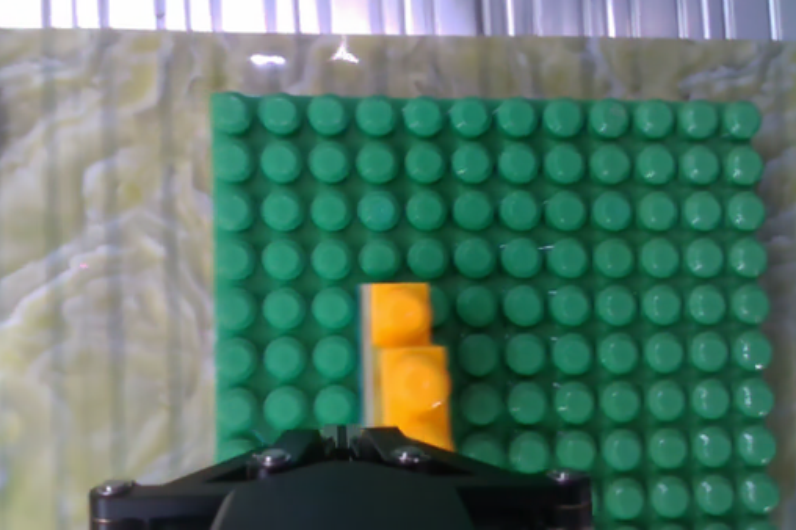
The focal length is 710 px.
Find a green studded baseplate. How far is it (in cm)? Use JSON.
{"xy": [571, 209], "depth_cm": 47.7}
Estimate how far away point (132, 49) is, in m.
0.514
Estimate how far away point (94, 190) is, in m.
0.507
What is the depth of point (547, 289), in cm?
47.9
